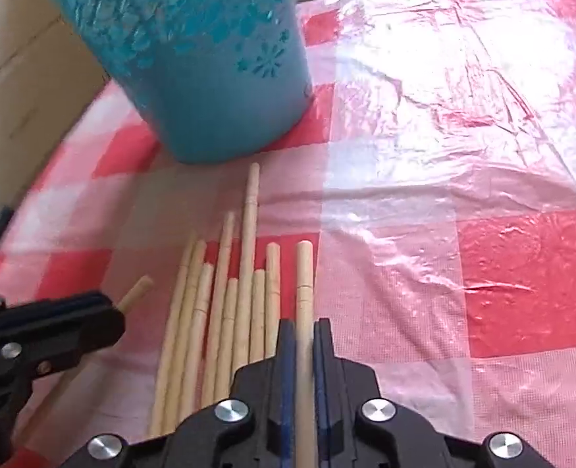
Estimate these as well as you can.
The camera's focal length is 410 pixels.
How far is the tabletop at (x=533, y=253) from where the picture was taken? (Unit: centimeters) Leave out the unit. Answer: 12.9
Tell me how far into the scene the point at (x=532, y=245) sits, measured from the camera. (Unit: centimeters) Leave out the unit. Answer: 13.1
How far off is the point at (x=206, y=208) from whoever took this picture? (Unit: centimeters) Leave out the unit. Answer: 19.9
Which of these two is further from the camera: the point at (x=173, y=237), the point at (x=37, y=356)? Answer: point at (x=173, y=237)
Report the point-to-point distance between the point at (x=206, y=208) and the tabletop at (x=533, y=253). (Unit: centimeters) Leave out the unit. Answer: 14.9
I need to know which of the point at (x=87, y=189) and the point at (x=289, y=359) is farther from the camera. Answer: point at (x=87, y=189)
Judging from the image, how far is the point at (x=87, y=189) from the point at (x=289, y=359)? (Unit: centimeters) Leave out the unit. Answer: 20.7
depth of the point at (x=312, y=238)
(Unit: centimeters) Leave out the unit. Answer: 16.7
